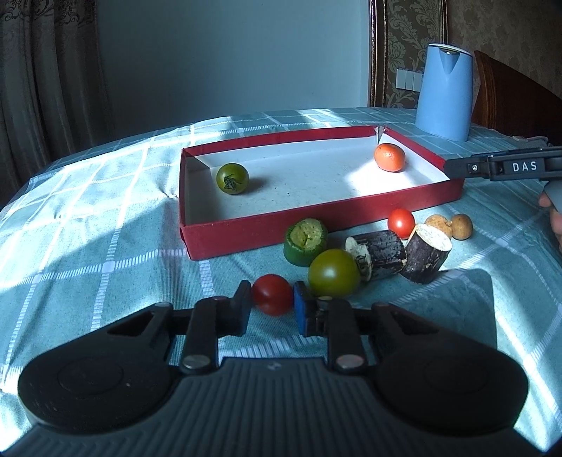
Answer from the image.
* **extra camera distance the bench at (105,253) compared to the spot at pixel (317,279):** 52 millimetres
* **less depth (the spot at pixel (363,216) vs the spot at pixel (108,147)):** The spot at pixel (363,216)
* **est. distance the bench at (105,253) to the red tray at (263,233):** 150 millimetres
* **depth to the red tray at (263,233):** 199 millimetres
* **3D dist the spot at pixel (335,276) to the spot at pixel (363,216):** 92 millimetres
